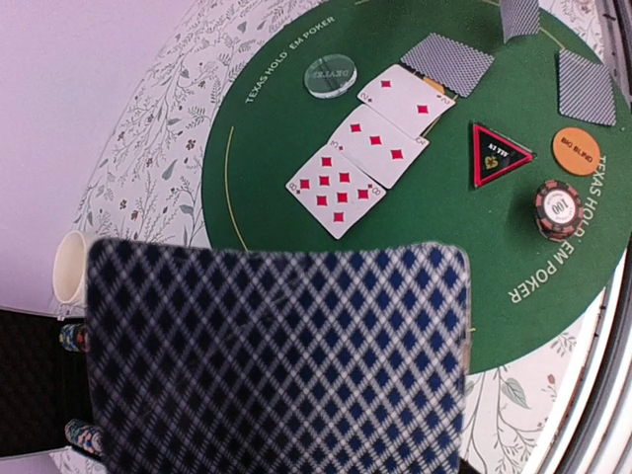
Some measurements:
[request] Between pixel 36,317 and pixel 96,179, how much farther out is the latter, in cm? Number only.
[reply] 14.2
[request] How far is pixel 457,102 from where the picture was taken, in cm? Number only.
[reply] 29.2
[request] Work out whether pixel 429,160 or pixel 113,127 is the more distant one.
[reply] pixel 113,127
[request] Is pixel 464,192 more than 13 cm from where the picture was taken? Write 1 for yes and 0 for no.
[reply] 1
[request] How far into the scene is pixel 340,134, counting from the camera, in cm? Number only.
[reply] 32.6
[request] What's the straight distance from pixel 96,179 over to pixel 464,192, in cm? Number only.
[reply] 55.6
[request] How far apart, point to point, are pixel 457,102 and pixel 113,127, in cm? Number only.
[reply] 55.3
